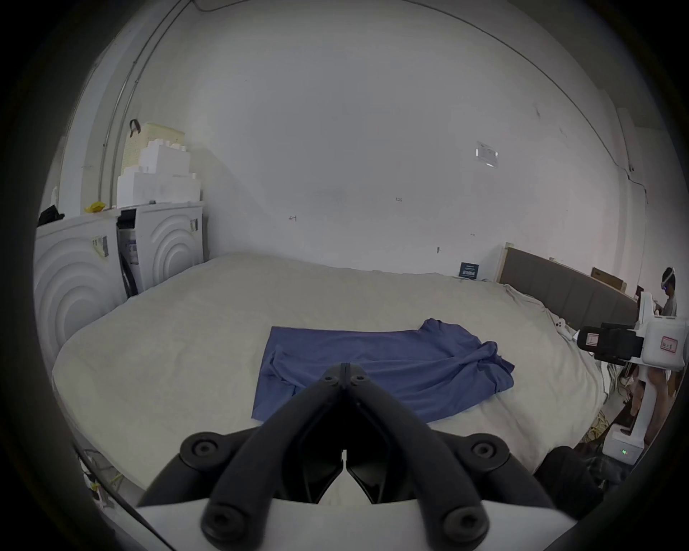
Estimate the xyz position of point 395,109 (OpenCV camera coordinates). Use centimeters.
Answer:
(32.8, -108.6, 101.3)

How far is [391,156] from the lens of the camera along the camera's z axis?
1.119 metres

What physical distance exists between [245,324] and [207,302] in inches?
7.74

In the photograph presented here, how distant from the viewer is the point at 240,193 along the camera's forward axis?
3.764 feet

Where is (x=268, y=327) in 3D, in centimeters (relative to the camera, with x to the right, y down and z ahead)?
(-20.9, 14.1, 52.2)

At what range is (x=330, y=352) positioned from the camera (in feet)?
1.519

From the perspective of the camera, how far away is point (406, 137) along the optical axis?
1.079 meters

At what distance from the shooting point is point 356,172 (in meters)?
1.145

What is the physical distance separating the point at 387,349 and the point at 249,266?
2.602 feet

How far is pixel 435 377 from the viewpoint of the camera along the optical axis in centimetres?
39.4

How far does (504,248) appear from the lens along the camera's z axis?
1.283 meters

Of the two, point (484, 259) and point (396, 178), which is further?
point (484, 259)

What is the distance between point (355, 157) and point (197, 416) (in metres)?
1.348

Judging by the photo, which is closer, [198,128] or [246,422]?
[246,422]

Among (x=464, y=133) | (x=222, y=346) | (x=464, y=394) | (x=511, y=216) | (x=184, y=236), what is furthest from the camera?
(x=511, y=216)

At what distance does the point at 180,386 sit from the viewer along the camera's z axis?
0.895 ft

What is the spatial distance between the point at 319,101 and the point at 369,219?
33.78 inches

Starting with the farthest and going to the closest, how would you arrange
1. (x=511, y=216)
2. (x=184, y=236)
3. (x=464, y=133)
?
(x=511, y=216), (x=464, y=133), (x=184, y=236)

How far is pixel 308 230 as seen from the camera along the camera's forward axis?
124.3 centimetres

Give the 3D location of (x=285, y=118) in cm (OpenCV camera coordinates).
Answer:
(-37.5, -100.1, 100.5)

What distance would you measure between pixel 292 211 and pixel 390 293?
0.783 metres

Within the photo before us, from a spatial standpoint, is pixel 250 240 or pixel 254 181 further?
pixel 250 240

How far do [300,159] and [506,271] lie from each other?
163.8 cm
